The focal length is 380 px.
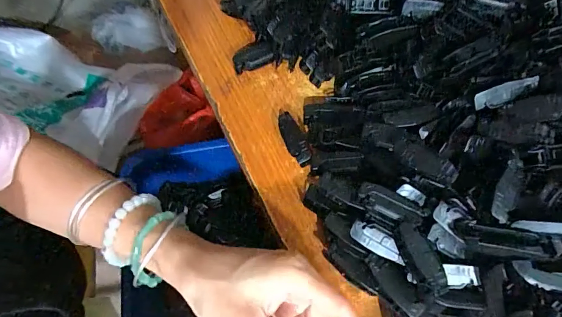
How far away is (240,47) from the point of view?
0.372m

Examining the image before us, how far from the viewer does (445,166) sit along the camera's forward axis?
280mm

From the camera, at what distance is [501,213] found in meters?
0.252

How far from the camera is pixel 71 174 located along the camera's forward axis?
308 millimetres

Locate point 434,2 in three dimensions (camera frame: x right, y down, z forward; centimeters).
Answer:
(12.2, -12.4, 29.4)

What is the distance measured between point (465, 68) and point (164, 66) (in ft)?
2.605

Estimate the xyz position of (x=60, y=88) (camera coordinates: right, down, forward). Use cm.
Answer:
(-54.8, -17.7, 96.7)

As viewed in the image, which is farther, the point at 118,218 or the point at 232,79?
the point at 232,79

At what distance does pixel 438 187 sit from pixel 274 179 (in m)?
0.130

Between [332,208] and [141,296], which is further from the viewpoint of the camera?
[141,296]

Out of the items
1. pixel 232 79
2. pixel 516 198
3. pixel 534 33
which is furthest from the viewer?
pixel 232 79

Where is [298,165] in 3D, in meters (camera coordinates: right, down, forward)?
(0.016, 0.006, 0.330)

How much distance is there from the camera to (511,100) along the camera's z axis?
0.274m

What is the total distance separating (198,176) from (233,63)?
0.415 m

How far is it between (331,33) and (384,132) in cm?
10.0

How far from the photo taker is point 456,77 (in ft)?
0.954

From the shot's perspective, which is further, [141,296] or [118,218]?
[141,296]

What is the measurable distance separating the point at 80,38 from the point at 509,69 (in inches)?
46.17

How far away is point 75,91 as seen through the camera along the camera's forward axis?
97.2cm

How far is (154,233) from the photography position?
272 mm

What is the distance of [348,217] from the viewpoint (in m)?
0.295

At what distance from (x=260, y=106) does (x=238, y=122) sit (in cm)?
2.6

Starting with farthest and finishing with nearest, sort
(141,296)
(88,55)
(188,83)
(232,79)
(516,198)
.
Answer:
(88,55) → (188,83) → (141,296) → (232,79) → (516,198)
